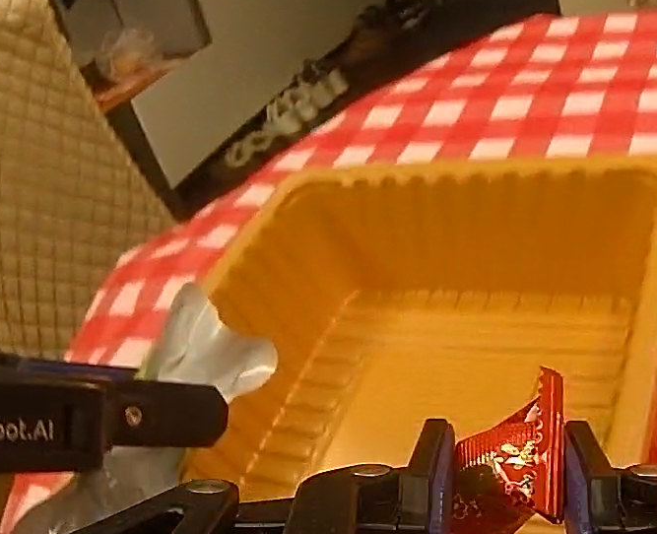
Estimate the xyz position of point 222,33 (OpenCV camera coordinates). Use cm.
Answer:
(-38.4, -77.4, 239.5)

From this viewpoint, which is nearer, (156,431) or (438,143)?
(156,431)

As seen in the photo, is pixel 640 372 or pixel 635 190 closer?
pixel 640 372

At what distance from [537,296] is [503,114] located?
21.1 centimetres

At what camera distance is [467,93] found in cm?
57.0

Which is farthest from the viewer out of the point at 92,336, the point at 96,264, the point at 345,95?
the point at 345,95

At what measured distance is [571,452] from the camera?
0.365ft

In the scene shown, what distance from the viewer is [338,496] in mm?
90

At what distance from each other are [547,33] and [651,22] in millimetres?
97

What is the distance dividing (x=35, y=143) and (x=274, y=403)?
73.5 centimetres

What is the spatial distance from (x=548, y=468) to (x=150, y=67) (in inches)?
93.06

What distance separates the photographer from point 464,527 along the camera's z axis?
12.4 cm

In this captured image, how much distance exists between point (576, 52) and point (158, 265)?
1.253 feet

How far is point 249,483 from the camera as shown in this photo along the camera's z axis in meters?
0.330

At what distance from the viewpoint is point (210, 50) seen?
7.752ft

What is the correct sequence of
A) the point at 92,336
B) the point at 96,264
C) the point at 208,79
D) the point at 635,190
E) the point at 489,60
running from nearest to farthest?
the point at 635,190 → the point at 92,336 → the point at 489,60 → the point at 96,264 → the point at 208,79

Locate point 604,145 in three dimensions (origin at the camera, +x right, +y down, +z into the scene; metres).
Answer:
(0.176, -0.080, 0.448)

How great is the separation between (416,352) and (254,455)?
0.094 m

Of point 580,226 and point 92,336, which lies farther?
point 92,336

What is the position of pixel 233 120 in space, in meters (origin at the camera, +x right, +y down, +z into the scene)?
(-0.336, -0.494, 2.490)

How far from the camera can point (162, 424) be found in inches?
7.53

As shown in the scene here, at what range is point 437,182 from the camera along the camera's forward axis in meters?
0.357

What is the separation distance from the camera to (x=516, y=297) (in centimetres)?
35.9
